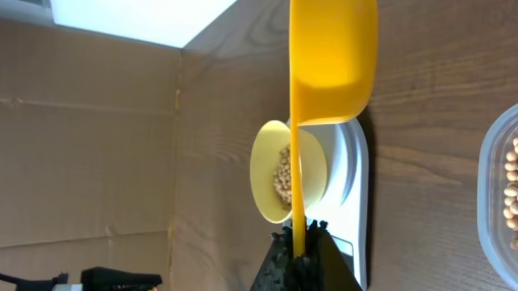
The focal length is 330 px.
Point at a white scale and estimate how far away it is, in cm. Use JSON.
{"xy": [341, 209], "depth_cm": 37.6}
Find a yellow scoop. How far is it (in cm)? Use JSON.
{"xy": [333, 16], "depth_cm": 10.6}
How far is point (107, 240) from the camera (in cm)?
98.4
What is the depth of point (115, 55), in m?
0.991
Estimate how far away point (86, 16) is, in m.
0.865
